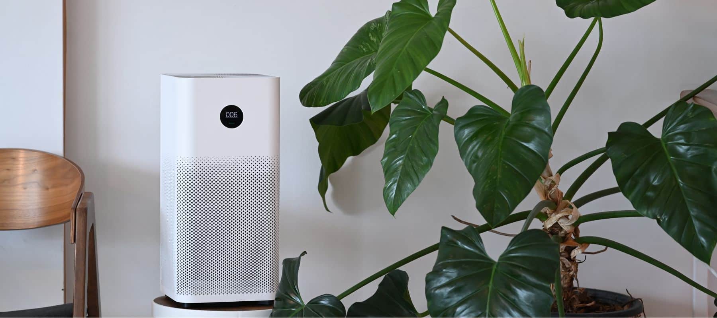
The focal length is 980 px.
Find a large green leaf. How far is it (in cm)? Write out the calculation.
Position in the image: (505, 151)
Opposite edges: (485, 220), (527, 85)
Size in pixels = sqrt((527 - 485)^2 + (220 - 85)^2) = 141 px
Actual size ≈ 28.3 cm
Depth = focal length * actual size / size in pixels = 980 * 28.3 / 141 = 196.7 cm
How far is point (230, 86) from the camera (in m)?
2.228
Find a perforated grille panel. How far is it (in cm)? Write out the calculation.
Position in the image: (228, 225)
Opposite edges: (225, 293), (229, 158)
Size in pixels = sqrt((229 - 225)^2 + (293 - 158)^2) = 135 px
Actual size ≈ 31.7 cm
Depth = focal length * actual size / size in pixels = 980 * 31.7 / 135 = 230.1 cm
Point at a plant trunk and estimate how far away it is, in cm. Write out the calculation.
Position in the image: (563, 232)
Opposite edges: (551, 153), (575, 309)
Size in pixels = sqrt((575 - 551)^2 + (309 - 153)^2) = 158 px
Actual size ≈ 37.4 cm
Depth = focal length * actual size / size in pixels = 980 * 37.4 / 158 = 232.0 cm
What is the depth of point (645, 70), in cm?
302.3
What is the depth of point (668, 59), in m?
3.028
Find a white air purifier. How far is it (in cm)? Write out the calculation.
Position in the image: (220, 187)
Opposite edges: (220, 74), (220, 301)
Size in pixels = 301 - 74 = 227 px
Actual size ≈ 52.9 cm
Depth = focal length * actual size / size in pixels = 980 * 52.9 / 227 = 228.4 cm
